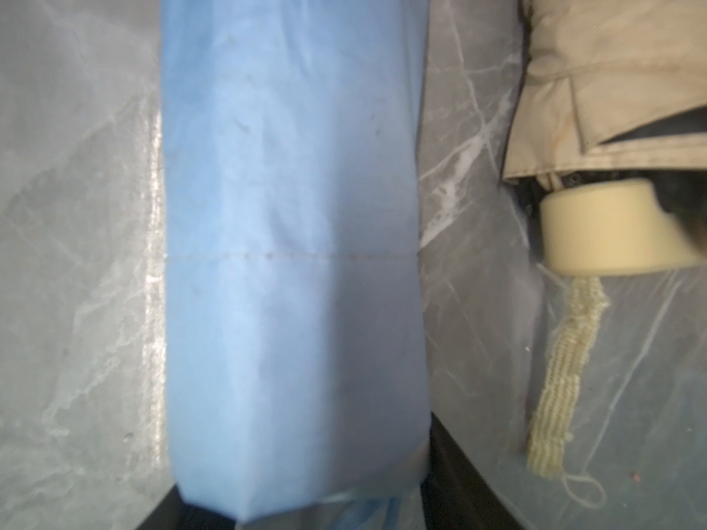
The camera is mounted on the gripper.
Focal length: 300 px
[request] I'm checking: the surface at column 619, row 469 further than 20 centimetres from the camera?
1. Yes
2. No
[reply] 2
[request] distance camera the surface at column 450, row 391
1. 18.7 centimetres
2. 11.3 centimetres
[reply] 2
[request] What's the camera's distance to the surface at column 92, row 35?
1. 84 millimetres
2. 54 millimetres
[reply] 1
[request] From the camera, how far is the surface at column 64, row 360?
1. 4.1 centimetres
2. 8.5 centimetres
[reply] 2
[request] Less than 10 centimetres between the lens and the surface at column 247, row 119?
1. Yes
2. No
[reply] 1
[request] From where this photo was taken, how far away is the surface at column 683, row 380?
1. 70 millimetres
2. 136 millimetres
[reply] 2
